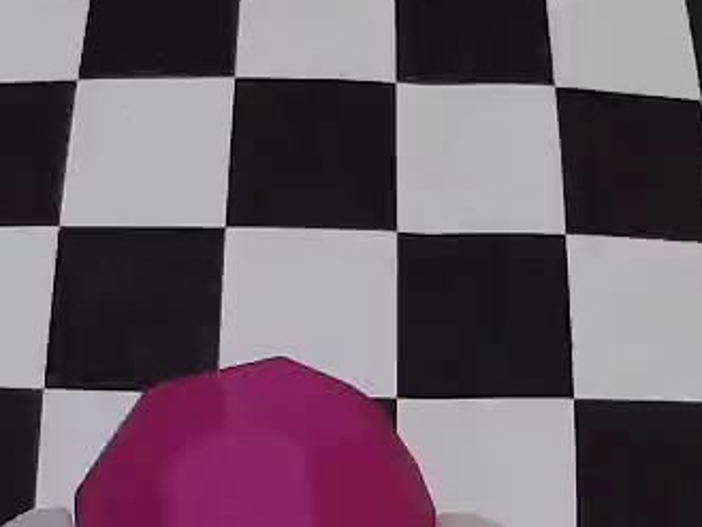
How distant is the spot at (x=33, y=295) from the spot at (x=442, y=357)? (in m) It's about 0.048 m.
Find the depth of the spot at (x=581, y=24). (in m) Roughly 0.151 m from the viewpoint.
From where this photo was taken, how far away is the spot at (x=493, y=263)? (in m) Estimated at 0.138 m.
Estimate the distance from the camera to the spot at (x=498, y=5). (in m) 0.151 m, roughly.
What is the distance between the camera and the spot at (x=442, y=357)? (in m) It's 0.134 m away.
